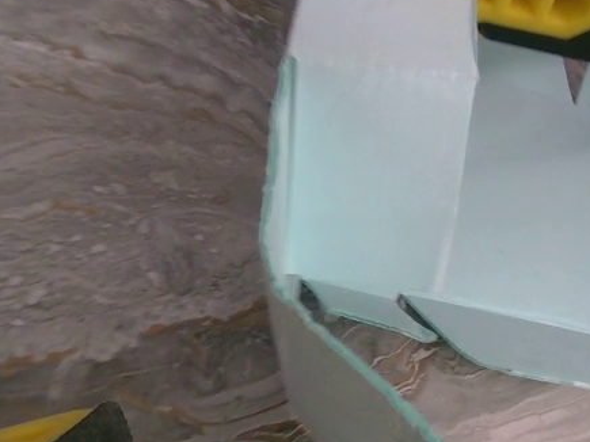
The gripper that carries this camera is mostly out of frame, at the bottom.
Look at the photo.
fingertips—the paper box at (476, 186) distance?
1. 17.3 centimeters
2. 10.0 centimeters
1. 17.3 centimeters

